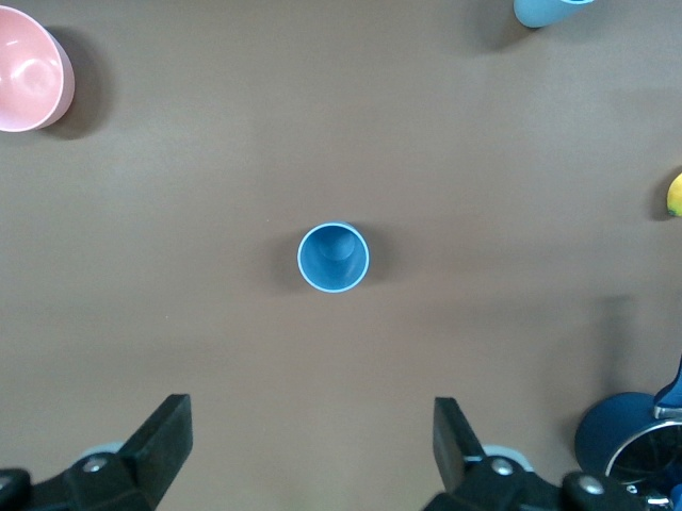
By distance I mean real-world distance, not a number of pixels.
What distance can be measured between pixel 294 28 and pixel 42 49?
311mm

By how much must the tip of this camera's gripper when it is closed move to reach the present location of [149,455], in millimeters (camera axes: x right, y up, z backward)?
(-45, 3, 46)

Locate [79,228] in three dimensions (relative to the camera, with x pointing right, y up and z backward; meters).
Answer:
(-0.362, 0.040, -0.559)

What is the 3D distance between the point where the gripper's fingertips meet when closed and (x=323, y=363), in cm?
43.8

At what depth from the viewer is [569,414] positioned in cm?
60.0

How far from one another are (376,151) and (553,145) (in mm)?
228

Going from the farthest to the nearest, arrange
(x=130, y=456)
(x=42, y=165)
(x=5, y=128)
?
(x=42, y=165), (x=5, y=128), (x=130, y=456)

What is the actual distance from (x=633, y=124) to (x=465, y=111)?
216mm

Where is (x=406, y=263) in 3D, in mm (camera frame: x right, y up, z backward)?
(85, -9, -561)

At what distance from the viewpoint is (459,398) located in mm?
598

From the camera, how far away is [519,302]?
22.38 inches

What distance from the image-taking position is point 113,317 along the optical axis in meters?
0.584

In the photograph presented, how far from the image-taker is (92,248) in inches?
22.22

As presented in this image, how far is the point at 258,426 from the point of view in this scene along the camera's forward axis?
0.613 meters

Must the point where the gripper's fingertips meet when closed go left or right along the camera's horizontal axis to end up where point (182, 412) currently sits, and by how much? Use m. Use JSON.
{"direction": "left", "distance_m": 0.045}

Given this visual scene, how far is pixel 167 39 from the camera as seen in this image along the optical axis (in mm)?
511

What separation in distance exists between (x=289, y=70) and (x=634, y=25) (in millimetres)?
425

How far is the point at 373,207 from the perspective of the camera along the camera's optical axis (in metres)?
0.547

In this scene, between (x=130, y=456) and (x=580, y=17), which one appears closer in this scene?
(x=130, y=456)

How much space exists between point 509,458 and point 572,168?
0.523 metres

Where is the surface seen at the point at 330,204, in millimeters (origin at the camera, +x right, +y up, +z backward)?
(-17, 69, -547)

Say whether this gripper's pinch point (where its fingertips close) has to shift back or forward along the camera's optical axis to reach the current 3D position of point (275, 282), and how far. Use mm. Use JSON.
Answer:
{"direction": "forward", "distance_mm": 406}

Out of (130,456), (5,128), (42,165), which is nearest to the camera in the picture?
(130,456)

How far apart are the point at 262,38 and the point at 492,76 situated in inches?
11.45

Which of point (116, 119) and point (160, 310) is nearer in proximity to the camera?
point (116, 119)

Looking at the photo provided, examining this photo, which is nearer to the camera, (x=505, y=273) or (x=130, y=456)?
(x=130, y=456)

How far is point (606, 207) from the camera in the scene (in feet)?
1.774
